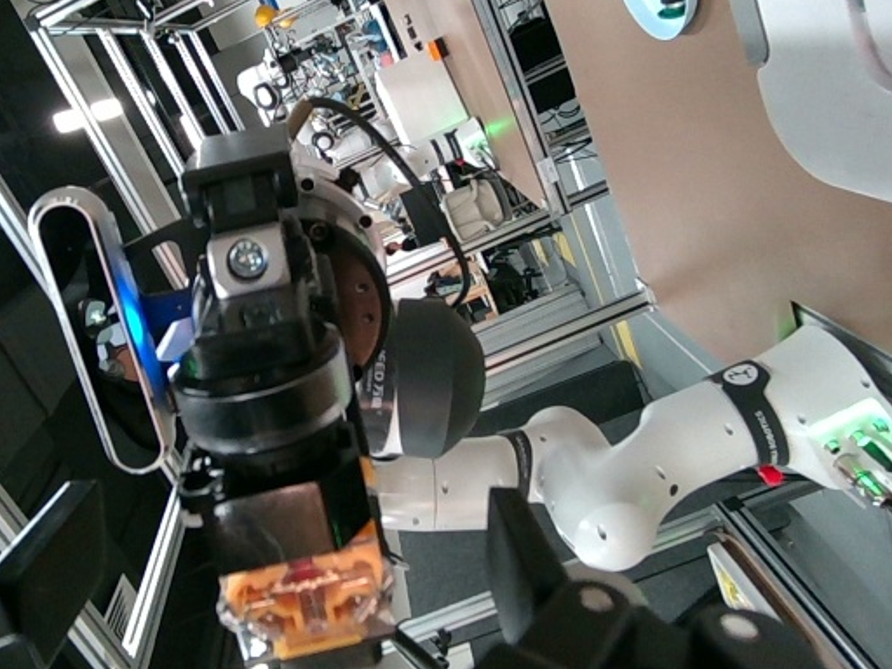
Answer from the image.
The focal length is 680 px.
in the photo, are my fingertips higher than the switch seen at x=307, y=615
Yes.
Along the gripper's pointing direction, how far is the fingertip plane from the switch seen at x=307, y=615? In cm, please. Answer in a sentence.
The switch seen at x=307, y=615 is 6.2 cm ahead.
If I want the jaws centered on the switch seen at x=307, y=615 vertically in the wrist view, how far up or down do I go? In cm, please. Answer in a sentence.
Jog 7.2 cm down.
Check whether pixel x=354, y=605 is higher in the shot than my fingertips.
No.
